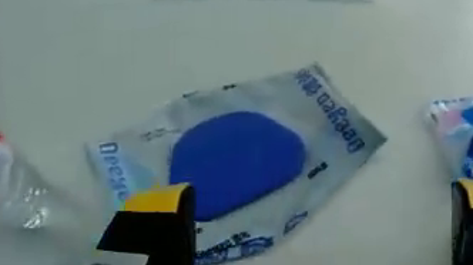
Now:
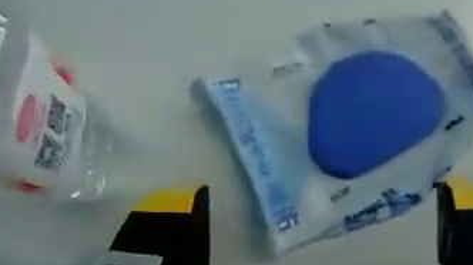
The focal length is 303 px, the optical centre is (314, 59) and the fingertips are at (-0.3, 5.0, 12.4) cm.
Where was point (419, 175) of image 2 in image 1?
[273, 221]
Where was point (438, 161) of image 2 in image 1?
[293, 208]
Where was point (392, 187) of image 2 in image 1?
[245, 230]
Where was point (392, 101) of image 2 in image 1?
[244, 155]
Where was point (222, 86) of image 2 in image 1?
[101, 148]
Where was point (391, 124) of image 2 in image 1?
[246, 174]
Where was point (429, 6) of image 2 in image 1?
[304, 60]
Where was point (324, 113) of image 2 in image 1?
[182, 168]
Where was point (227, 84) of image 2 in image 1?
[105, 147]
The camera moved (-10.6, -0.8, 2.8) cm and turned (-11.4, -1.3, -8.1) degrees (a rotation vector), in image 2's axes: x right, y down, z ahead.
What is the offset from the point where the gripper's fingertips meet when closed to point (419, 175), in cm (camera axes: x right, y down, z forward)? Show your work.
Same point in image 1: (273, 221)
Lens distortion: too large to triangulate
Estimated depth ≈ 18.2 cm
Right of the camera ≈ 7.0 cm
Down from the camera ≈ 7.7 cm
Offset = (right, down, depth) - fingertips = (7.0, 7.7, 18.2) - (-0.3, 5.0, 12.4) = (7.3, 2.7, 5.8) cm
Between the fingers? no
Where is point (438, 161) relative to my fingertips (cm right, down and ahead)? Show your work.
Same point in image 1: (293, 208)
Lens distortion: too large to triangulate
Estimated depth ≈ 18.9 cm
Right of the camera ≈ 8.6 cm
Down from the camera ≈ 7.1 cm
Offset = (right, down, depth) - fingertips = (8.6, 7.1, 18.9) - (-0.3, 5.0, 12.4) = (8.9, 2.1, 6.5) cm
Between the fingers? no
